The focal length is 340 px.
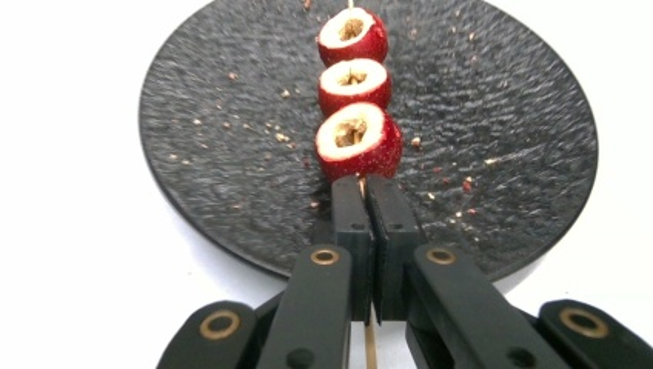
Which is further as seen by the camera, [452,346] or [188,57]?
[188,57]

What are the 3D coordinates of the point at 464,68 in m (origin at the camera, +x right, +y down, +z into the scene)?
(0.076, -0.065, 0.184)

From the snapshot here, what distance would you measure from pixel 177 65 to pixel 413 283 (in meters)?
0.150

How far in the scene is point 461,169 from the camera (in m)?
0.147

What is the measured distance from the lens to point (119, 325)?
11.7 centimetres

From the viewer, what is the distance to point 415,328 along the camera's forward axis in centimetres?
7.3

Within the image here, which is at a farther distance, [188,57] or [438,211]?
[188,57]

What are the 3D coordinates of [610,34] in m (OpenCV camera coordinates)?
(0.196, -0.104, 0.230)

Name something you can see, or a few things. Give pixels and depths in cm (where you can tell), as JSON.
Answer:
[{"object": "plate", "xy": [230, 154], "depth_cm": 14.2}, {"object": "thin wooden skewer", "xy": [370, 345]}]

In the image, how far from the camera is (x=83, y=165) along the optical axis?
152 millimetres

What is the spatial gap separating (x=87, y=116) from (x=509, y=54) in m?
0.225

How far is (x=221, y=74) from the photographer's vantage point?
0.167 m

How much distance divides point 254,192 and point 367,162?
0.053 m

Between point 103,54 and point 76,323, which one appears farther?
point 103,54

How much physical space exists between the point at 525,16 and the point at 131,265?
0.947 ft

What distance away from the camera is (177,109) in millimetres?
147

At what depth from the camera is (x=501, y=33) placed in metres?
0.190

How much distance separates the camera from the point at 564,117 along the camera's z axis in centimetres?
15.4
